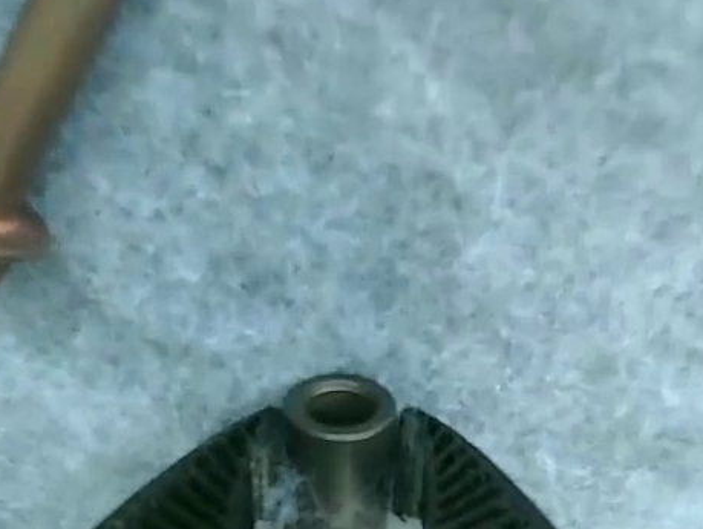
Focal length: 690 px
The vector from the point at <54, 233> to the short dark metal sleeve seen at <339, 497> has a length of 5.9 centimeters.
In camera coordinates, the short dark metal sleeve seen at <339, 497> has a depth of 10.5 centimeters.
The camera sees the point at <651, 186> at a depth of 10.1 centimeters.
